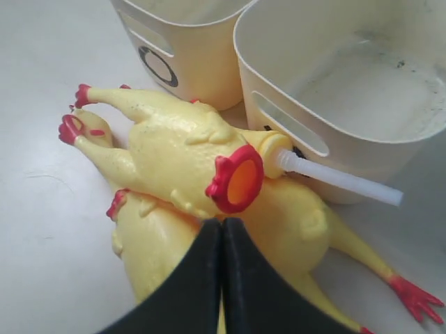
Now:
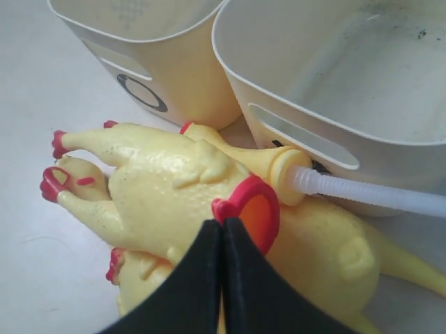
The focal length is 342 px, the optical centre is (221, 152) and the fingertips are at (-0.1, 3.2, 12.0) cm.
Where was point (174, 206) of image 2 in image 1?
[184, 158]
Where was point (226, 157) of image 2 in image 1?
[231, 127]
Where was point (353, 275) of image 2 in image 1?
[309, 236]
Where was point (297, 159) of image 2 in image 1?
[282, 142]
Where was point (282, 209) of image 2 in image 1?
[264, 178]
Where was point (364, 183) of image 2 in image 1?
[330, 168]
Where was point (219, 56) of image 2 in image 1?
[238, 48]
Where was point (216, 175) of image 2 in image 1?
[222, 138]
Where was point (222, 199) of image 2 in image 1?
[224, 156]
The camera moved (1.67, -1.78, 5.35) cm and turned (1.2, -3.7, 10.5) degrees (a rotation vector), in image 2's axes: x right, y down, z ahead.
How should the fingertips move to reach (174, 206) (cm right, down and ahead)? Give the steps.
Same point in image 1: (184, 158)
Lens distortion: small
Without the rotation = (184, 158) rotated by (-1.2, 3.7, -10.5) degrees = (208, 170)
Shift in y = 170 - 206 = -36 px
Pixels from centre = 170 - 152 = 18 px
Depth = (focal length · move down - pixels from centre · move ahead) / shift = (342 · (-1.78) - 18 · 5.35) / (-36) = (-608.76 - 96.3) / (-36) = -705.06 / (-36) = 19.6 cm
Right of the camera = (x - centre x) · depth / focal length = (174 - 221) · 19.6 / 342 = -2.7 cm
Down from the camera = (y - centre y) · depth / focal length = (206 - 152) · 19.6 / 342 = 3.1 cm
From the fingertips = (right, down, depth) - fingertips = (-2.7, 3.1, 19.6) - (-0.1, 3.2, 12.0) = (-2.6, -0.1, 7.6) cm
Between the fingers? no
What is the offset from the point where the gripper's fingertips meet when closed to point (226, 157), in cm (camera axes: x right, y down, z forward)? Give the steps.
Same point in image 1: (231, 127)
Lens distortion: small
Without the rotation = (231, 127) rotated by (-1.2, 3.7, -10.5) degrees = (249, 131)
Shift in y = 131 - 157 = -26 px
Pixels from centre = 131 - 152 = -21 px
Depth = (focal length · move down - pixels from centre · move ahead) / shift = (342 · (-1.78) - (-21) · 5.35) / (-26) = (-608.76 - (-112.35)) / (-26) = -496.41 / (-26) = 19.1 cm
Right of the camera = (x - centre x) · depth / focal length = (226 - 221) · 19.1 / 342 = 0.3 cm
Down from the camera = (y - centre y) · depth / focal length = (157 - 152) · 19.1 / 342 = 0.3 cm
From the fingertips = (right, down, depth) - fingertips = (0.3, 0.3, 19.1) - (-0.1, 3.2, 12.0) = (0.4, -2.9, 7.1) cm
Between the fingers? no
